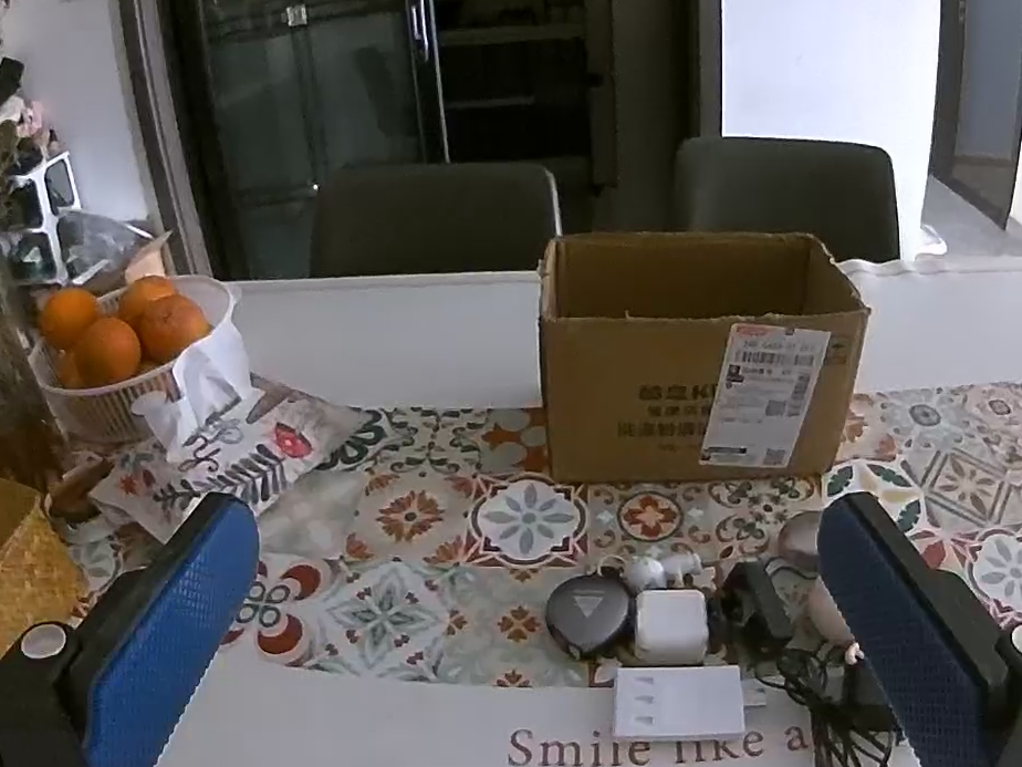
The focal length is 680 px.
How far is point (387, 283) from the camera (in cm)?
87.9
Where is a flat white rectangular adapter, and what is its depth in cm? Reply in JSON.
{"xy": [680, 704], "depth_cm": 33.4}
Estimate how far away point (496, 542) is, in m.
0.480
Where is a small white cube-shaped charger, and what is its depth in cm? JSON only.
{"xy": [670, 626], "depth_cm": 37.2}
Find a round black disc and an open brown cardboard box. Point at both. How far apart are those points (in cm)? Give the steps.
Round black disc: pixel (588, 617), depth ≈ 38.8 cm
Open brown cardboard box: pixel (699, 356), depth ≈ 46.3 cm
Offset across the image ≈ 17.6 cm
Depth offset = 46.3 − 38.8 = 7.5 cm
Distance = √(offset across the image² + depth offset²) = √(17.6² + 7.5²) = 19.1 cm
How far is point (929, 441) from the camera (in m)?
0.529
